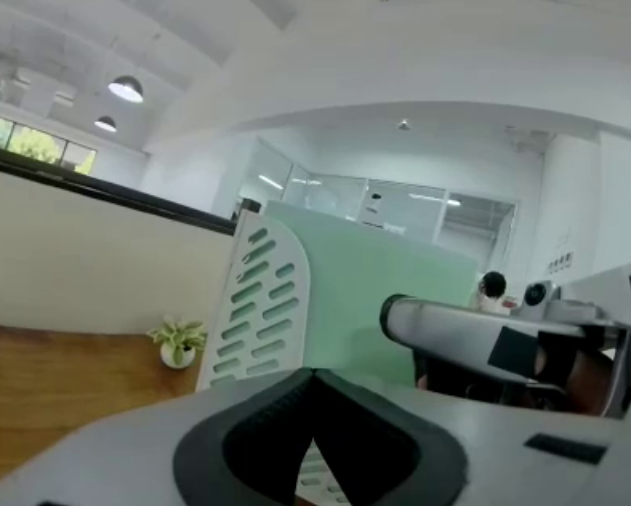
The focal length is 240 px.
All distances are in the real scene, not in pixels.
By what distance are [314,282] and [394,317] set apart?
134 millimetres

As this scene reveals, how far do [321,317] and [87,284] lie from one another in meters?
0.441

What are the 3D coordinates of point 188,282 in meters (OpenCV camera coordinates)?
(-0.298, 0.070, 0.527)

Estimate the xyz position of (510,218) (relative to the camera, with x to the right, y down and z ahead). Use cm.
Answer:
(239.0, -41.9, 250.2)

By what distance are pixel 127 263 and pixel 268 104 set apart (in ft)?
7.926

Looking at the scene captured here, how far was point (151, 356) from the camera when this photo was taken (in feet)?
1.255

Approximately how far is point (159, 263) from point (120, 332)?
0.541ft

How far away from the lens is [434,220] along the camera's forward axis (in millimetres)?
3003

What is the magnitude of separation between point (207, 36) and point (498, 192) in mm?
4518

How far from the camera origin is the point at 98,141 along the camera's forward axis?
3.644 m

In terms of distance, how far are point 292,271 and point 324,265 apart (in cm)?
3.4

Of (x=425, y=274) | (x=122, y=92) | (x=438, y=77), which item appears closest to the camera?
(x=425, y=274)

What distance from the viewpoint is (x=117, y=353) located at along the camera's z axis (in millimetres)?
344

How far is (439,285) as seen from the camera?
0.204m

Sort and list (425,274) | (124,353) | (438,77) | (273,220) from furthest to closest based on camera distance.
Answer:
(438,77), (124,353), (273,220), (425,274)

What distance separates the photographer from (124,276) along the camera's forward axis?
1.321 feet

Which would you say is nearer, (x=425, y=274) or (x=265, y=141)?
(x=425, y=274)

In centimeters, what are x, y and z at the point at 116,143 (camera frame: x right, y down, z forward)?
(-412.5, -227.5, 390.3)

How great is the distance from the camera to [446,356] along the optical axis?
9.7cm

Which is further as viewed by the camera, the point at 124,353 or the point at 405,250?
the point at 124,353

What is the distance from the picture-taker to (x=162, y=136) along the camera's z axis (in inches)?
153.52

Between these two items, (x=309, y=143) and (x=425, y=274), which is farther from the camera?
(x=309, y=143)

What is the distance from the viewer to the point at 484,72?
1.142 metres
